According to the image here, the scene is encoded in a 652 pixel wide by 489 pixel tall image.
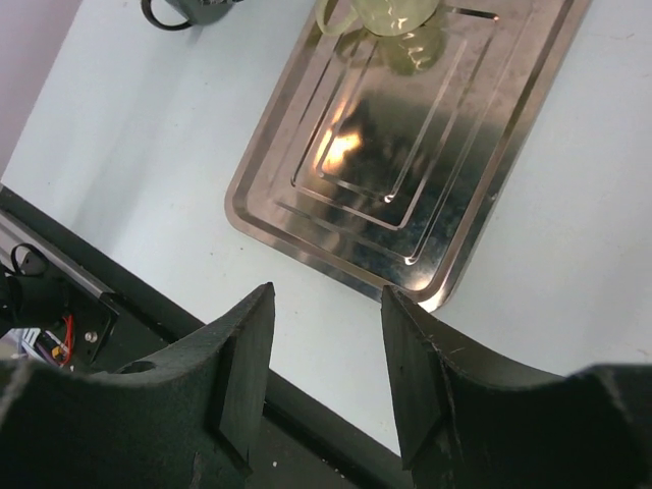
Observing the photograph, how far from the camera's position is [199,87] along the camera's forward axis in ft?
1.610

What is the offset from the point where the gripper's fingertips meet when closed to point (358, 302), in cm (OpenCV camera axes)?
(2.6, 3.4, 21.8)

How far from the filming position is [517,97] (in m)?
0.340

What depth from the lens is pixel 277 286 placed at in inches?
15.84

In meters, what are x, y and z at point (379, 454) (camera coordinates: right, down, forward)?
(0.042, 0.178, 0.339)

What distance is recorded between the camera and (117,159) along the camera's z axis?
1.734 ft

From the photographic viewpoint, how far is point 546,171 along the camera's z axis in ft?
1.058

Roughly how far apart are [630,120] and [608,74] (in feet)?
0.140

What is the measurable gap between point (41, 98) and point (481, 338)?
2.376 feet

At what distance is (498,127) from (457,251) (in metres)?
0.113

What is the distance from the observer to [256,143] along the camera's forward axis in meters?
0.431

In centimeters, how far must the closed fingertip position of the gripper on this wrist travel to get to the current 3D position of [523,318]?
22.6

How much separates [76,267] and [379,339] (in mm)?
416

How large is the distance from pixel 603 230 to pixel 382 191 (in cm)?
18.0

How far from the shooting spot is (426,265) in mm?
347

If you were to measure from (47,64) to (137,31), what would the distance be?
0.684 ft

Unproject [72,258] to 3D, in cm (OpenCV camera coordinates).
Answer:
(-35.0, 1.5, 53.6)

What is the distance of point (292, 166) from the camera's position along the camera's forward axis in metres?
0.418

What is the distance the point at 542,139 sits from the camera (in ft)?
1.075

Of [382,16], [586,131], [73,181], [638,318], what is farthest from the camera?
[73,181]

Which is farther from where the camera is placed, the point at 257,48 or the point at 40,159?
the point at 40,159

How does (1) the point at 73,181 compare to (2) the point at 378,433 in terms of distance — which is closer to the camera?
(2) the point at 378,433

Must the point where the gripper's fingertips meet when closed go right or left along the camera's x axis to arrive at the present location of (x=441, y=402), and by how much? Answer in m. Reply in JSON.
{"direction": "right", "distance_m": 0.021}

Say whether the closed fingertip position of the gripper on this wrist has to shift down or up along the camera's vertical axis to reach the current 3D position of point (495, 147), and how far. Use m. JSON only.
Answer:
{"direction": "up", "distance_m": 0.103}

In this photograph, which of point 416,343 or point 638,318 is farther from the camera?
point 638,318

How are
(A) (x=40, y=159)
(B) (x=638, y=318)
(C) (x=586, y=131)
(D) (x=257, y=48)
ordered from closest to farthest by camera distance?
(B) (x=638, y=318) < (C) (x=586, y=131) < (D) (x=257, y=48) < (A) (x=40, y=159)

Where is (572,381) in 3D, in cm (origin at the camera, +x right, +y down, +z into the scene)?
(2.3, 1.3, 3.8)
